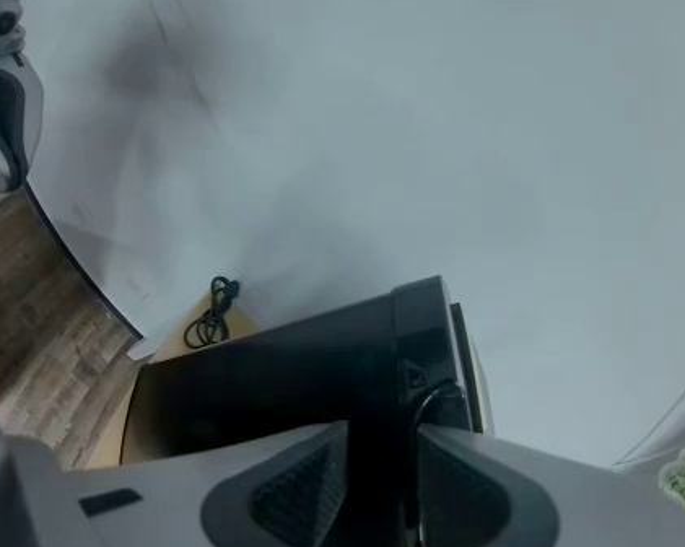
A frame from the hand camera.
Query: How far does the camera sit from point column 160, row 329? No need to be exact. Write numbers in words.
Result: Thirty-two inches.
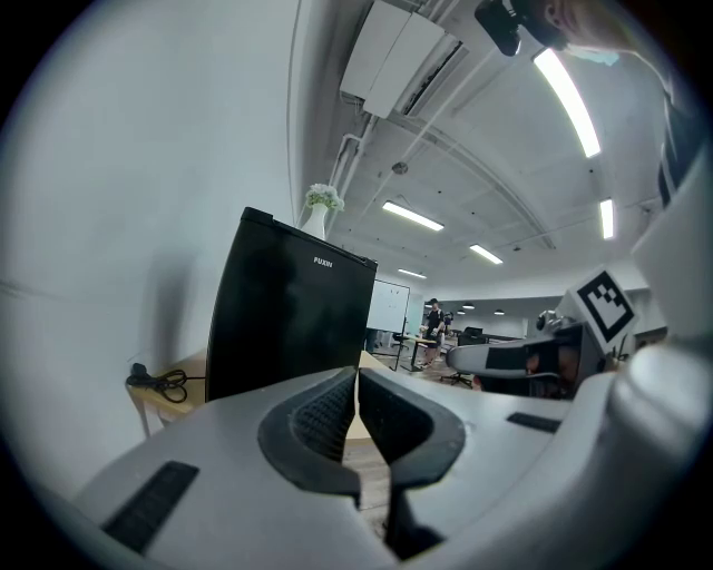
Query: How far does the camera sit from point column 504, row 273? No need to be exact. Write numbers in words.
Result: One hundred seventy-two inches.
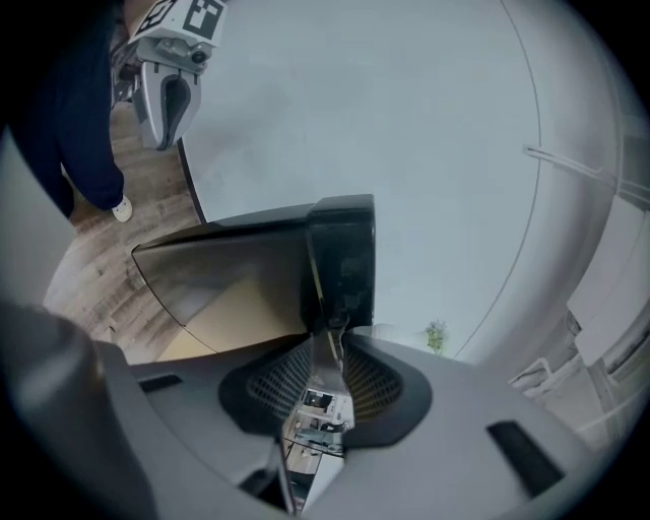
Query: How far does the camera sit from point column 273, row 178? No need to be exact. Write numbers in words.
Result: Twenty-eight inches.
